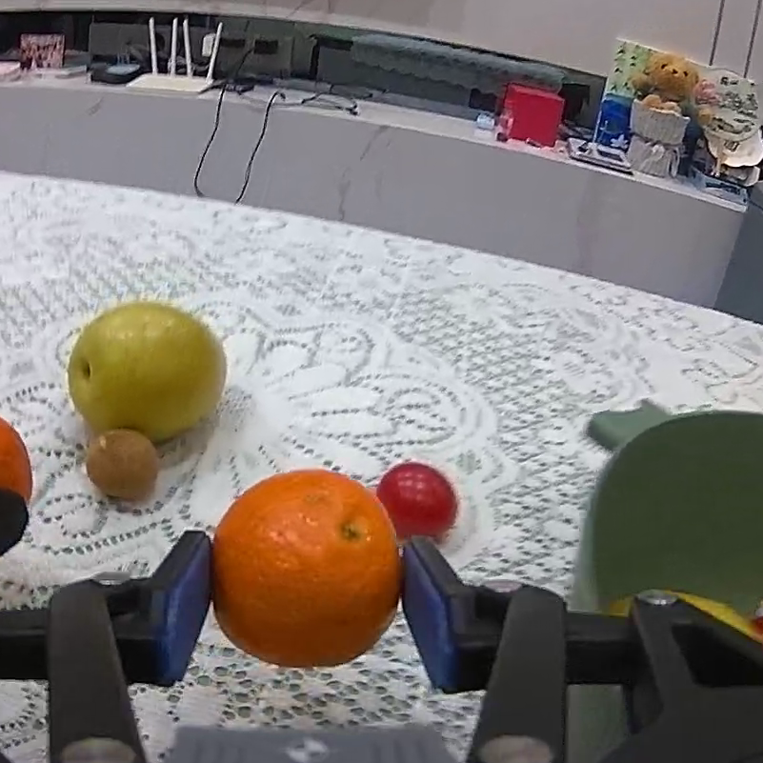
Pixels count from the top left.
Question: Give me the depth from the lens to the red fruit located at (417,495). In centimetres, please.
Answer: 26.0 centimetres.

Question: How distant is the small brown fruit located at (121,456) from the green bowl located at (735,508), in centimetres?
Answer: 22.9 centimetres.

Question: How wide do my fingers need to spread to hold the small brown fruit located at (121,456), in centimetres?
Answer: 2.8 centimetres.

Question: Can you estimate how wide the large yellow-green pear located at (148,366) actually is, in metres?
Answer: 0.063 metres.

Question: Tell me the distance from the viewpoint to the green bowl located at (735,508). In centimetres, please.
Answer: 22.5 centimetres.

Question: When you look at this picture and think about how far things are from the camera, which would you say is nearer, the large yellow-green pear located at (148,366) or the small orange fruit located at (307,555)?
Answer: The small orange fruit.

